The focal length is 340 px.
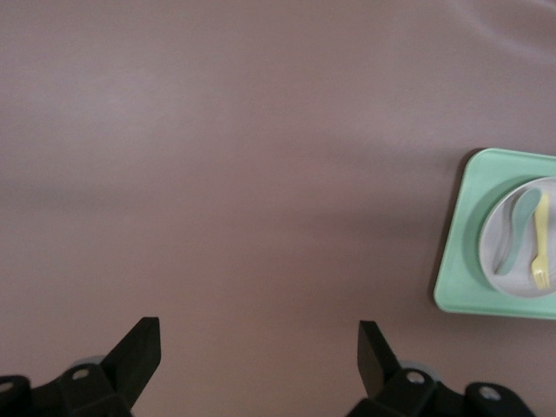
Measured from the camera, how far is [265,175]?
48.1 cm

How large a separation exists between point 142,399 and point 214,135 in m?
0.44

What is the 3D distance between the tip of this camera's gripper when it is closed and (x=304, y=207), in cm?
34.2

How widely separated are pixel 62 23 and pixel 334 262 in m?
0.48

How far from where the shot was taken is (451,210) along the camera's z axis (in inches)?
20.35

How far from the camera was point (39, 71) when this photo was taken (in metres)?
0.43

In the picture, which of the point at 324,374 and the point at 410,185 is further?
the point at 324,374

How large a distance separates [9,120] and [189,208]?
0.841 feet

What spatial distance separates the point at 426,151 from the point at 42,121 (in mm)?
532

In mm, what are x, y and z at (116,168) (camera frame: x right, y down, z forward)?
(-226, -61, 461)

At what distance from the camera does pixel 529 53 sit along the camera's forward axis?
0.47m

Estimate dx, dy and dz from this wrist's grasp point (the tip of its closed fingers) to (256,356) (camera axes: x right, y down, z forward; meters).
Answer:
(-0.029, 0.172, 0.381)

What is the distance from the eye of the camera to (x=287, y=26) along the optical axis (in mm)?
439

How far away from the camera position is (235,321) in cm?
52.8

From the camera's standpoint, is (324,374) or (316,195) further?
(324,374)

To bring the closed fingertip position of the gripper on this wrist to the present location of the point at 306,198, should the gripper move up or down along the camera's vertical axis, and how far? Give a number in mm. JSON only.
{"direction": "up", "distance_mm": 82}

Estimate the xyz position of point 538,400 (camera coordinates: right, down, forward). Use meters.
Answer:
(0.471, 0.345, 0.613)

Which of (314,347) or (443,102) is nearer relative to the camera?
(443,102)

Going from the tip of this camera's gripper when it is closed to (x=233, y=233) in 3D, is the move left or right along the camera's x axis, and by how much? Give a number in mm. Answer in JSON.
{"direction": "left", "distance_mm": 59}

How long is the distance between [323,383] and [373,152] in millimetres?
390

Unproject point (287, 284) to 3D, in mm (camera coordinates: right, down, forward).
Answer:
(10, 112, 521)

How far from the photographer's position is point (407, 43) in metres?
0.46

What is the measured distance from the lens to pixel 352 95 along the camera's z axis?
46.6 cm

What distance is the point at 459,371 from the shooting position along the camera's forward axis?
1.919 ft

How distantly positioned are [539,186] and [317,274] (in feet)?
1.18
